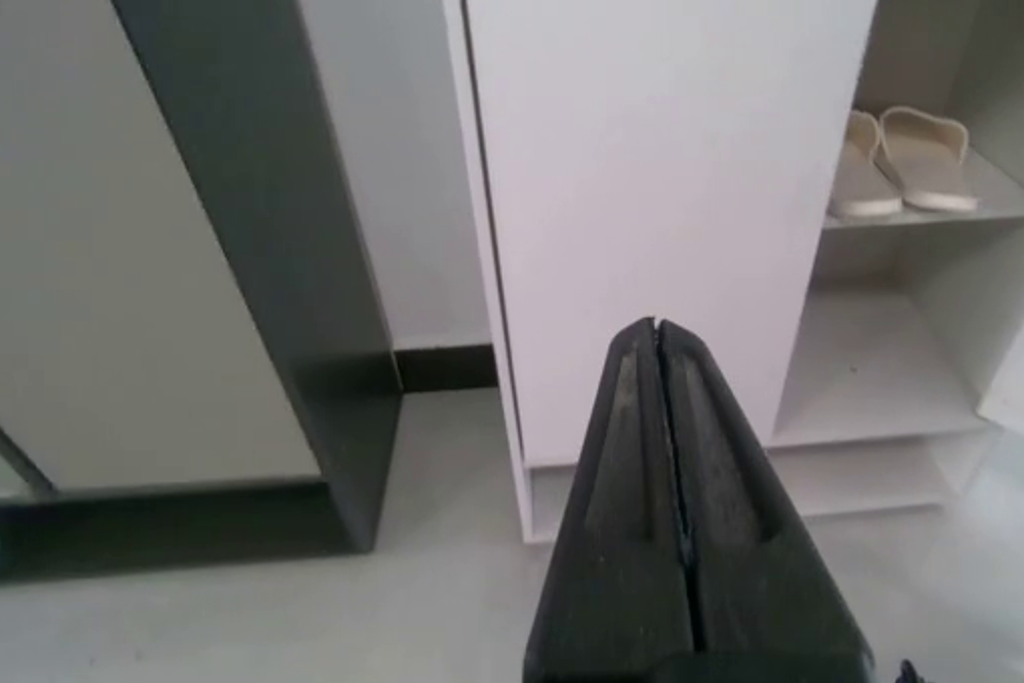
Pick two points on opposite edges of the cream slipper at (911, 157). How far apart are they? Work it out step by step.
Actual size ~ 8.4 cm
Endpoints: (878, 155), (962, 161)
Apparent size = sqrt((962 - 878)**2 + (161 - 155)**2) = 84 px
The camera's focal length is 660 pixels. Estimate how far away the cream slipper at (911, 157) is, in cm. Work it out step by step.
Depth = focal length * actual size / apparent size = 660 * 8.4 / 84 = 66.0 cm
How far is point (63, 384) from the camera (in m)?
0.550
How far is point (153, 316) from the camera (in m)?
0.511
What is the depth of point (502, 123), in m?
0.436
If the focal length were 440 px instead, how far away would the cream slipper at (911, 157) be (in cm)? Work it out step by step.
Depth = focal length * actual size / apparent size = 440 * 8.4 / 84 = 44.0 cm
